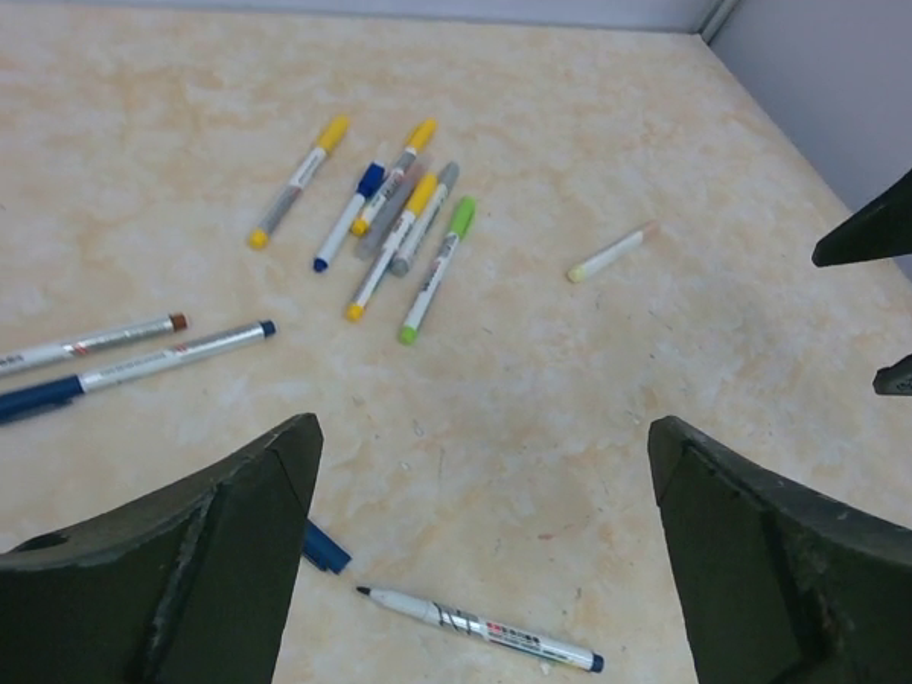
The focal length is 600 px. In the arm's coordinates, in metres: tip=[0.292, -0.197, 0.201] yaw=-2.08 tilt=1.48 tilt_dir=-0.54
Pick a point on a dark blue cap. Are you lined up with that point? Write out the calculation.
Dark blue cap: pixel (326, 549)
Spot straight below the gripper: (368, 595)
Offset right in the image ≈ -0.024 m
Offset up in the image ≈ 0.019 m
Image right, in the arm's axes = (cos(yaw), sin(yaw)) = (cos(-2.08), sin(-2.08)) = (-0.487, -0.873)
Image up, in the arm's axes = (-sin(yaw), cos(yaw)) = (0.873, -0.487)
Move = offset right × image right + offset up × image up = -0.024 × (-0.487, -0.873) + 0.019 × (0.873, -0.487) = (0.028, 0.012) m
Target = tip + move = (0.292, -0.197) + (0.028, 0.012) = (0.320, -0.185) m
Length of the move = √(0.028² + 0.012²) = 0.030 m
Lined up (within 0.02 m)? 0.030 ≥ 0.02, so no
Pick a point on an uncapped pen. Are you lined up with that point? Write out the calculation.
Uncapped pen: pixel (478, 626)
Spot straight below the gripper: (368, 595)
Offset right in the image ≈ 0.057 m
Offset up in the image ≈ -0.010 m
Image right, in the arm's axes = (cos(yaw), sin(yaw)) = (cos(-2.08), sin(-2.08)) = (-0.487, -0.873)
Image up, in the arm's axes = (-sin(yaw), cos(yaw)) = (0.873, -0.487)
Move = offset right × image right + offset up × image up = 0.057 × (-0.487, -0.873) + (-0.010) × (0.873, -0.487) = (-0.036, -0.045) m
Target = tip + move = (0.292, -0.197) + (-0.036, -0.045) = (0.256, -0.242) m
Length of the move = √((-0.036)² + (-0.045)²) = 0.058 m
Lined up (within 0.02 m)? 0.058 ≥ 0.02, so no
